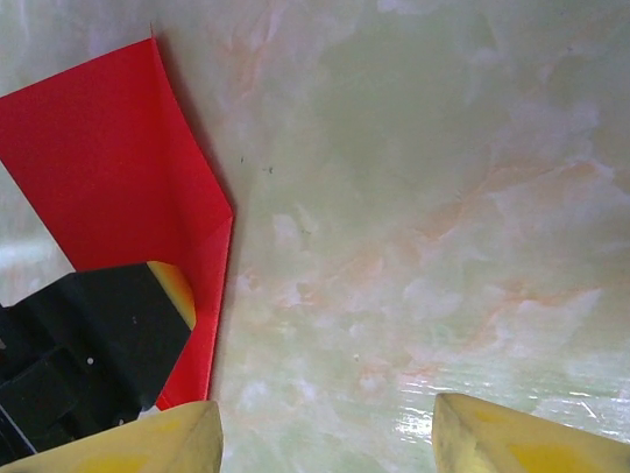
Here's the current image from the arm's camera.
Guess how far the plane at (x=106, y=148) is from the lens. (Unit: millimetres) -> Roughly 209 millimetres from the viewpoint.
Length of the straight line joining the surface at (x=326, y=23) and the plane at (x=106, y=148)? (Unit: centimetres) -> Straight line: 11.9 centimetres.
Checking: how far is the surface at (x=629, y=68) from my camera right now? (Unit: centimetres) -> Roughly 10.4 centimetres.
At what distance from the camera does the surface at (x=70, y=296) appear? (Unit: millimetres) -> That's 164 millimetres.
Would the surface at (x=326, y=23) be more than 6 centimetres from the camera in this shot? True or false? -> true
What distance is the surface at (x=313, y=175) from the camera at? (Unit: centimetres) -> About 16.7 centimetres.
